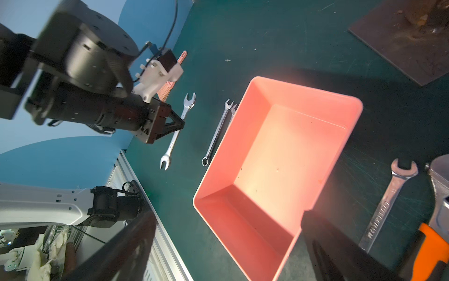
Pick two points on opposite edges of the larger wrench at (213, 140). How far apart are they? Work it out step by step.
Actual size ≈ 15.5 cm
Edge pixels: (203, 165), (228, 104)
Apparent size = sqrt((228 - 203)^2 + (165 - 104)^2) = 66 px
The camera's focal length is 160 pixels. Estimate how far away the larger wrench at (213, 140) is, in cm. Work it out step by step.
Depth = focal length * actual size / apparent size = 160 * 15.5 / 66 = 37.6 cm
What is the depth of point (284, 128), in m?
0.30
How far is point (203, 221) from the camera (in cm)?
34.9
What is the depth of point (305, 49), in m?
0.32
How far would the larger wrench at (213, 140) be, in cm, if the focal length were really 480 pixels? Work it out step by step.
Depth = focal length * actual size / apparent size = 480 * 15.5 / 66 = 112.7 cm
